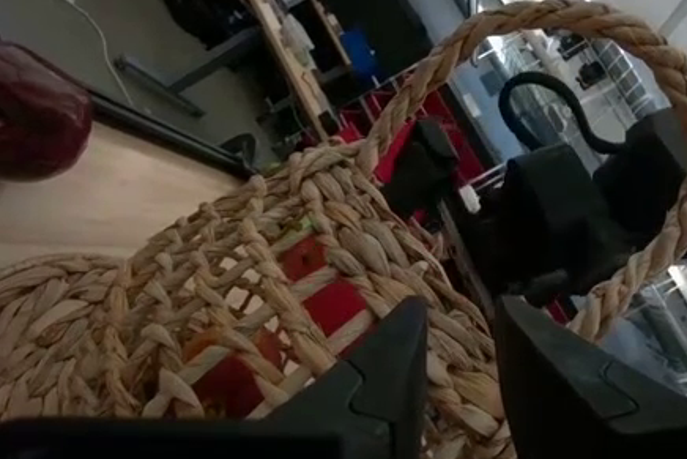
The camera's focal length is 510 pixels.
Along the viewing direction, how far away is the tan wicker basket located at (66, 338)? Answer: 273 millimetres
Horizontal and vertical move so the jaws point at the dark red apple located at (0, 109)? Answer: 230 millimetres left; 25 millimetres up
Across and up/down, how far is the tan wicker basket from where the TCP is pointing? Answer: 201 millimetres left; 92 millimetres down
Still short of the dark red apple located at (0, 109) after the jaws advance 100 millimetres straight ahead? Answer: yep
